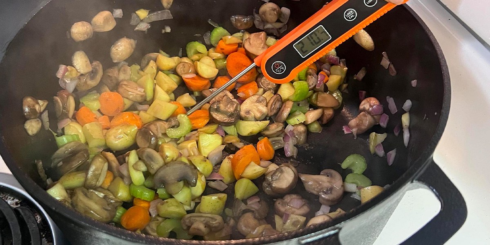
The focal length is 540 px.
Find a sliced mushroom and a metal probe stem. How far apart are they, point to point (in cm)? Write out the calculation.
Sliced mushroom: at (175, 174), depth ≈ 41.1 cm
Metal probe stem: at (221, 89), depth ≈ 46.7 cm
Gap in the image plane ≈ 7.6 cm
Depth gap = 46.7 - 41.1 = 5.6 cm
Total distance = sqrt(gap in the image plane^2 + depth gap^2) = sqrt(7.6^2 + 5.6^2) = 9.4 cm
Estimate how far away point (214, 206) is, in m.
0.420
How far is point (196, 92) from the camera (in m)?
0.506
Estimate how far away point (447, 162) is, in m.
0.437
